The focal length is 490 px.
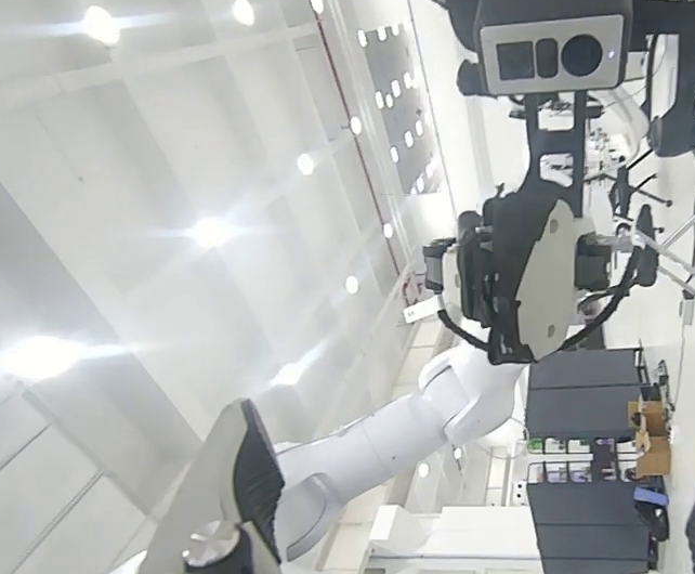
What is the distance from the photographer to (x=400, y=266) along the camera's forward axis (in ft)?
27.289

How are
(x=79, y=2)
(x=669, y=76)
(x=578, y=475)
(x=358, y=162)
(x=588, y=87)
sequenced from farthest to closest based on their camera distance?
(x=358, y=162) → (x=79, y=2) → (x=578, y=475) → (x=669, y=76) → (x=588, y=87)

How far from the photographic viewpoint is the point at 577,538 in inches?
168.05

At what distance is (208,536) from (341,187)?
7.448m

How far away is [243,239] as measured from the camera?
6.130 m

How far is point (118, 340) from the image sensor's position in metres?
5.111

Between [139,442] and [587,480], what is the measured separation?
4348 mm

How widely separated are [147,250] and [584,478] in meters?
4.690

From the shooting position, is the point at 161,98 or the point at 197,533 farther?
the point at 161,98

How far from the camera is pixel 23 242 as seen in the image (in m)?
4.779

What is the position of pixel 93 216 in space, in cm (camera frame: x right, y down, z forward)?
(-202.2, -52.5, 510.1)

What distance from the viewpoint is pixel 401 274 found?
8.241m

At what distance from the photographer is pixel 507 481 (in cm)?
590.9

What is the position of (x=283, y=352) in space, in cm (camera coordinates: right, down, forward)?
(-71.3, 84.5, 634.5)

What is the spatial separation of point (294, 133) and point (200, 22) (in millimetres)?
1365

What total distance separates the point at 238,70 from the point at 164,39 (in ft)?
2.700

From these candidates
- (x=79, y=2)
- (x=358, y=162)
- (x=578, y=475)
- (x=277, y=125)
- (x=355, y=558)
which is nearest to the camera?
(x=578, y=475)

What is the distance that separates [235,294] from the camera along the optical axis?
598.2 centimetres

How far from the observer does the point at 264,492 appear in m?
0.106

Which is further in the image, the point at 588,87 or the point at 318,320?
the point at 318,320

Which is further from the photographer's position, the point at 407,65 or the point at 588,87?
the point at 407,65

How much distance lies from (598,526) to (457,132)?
554.7cm

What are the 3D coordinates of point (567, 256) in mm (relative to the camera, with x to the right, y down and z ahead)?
(84, -13, 175)
